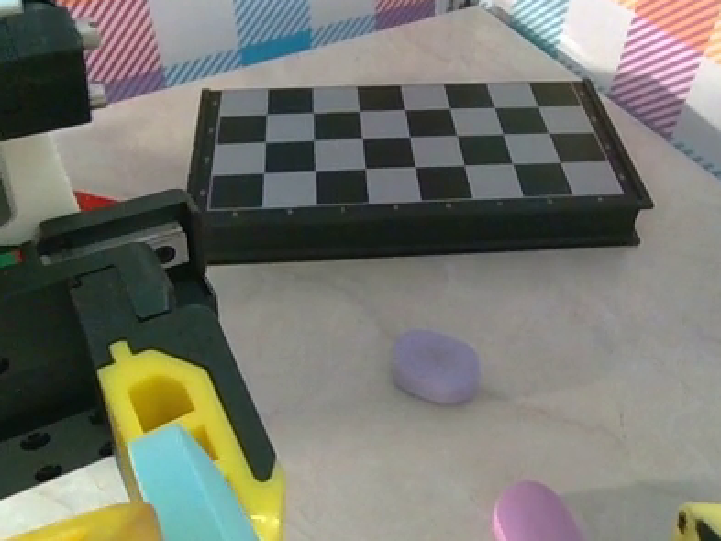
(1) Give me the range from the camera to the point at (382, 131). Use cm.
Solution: 60.6 cm.
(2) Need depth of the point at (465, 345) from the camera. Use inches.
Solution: 18.5 in.
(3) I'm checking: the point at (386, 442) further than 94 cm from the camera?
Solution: No.
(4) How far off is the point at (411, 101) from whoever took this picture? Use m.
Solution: 0.637 m.
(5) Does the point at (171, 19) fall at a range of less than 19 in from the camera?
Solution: No.
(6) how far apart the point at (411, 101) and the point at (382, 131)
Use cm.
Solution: 5.2 cm.
